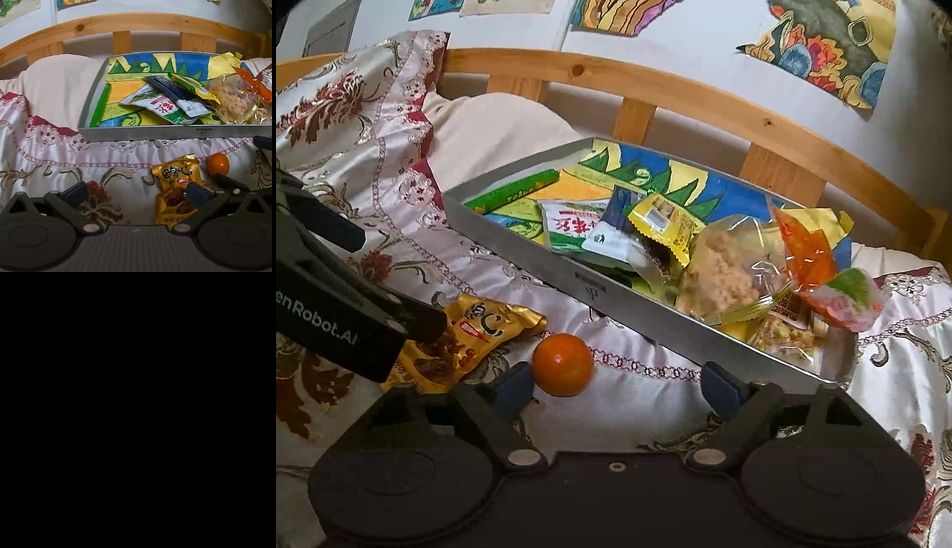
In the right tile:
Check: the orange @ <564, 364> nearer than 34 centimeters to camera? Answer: Yes.
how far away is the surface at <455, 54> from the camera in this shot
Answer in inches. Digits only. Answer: 16.5
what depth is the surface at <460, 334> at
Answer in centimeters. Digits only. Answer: 16.1
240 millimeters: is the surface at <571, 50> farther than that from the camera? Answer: Yes.
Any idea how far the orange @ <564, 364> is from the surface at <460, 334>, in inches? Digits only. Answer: 2.5
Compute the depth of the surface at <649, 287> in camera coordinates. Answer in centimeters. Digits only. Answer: 22.1
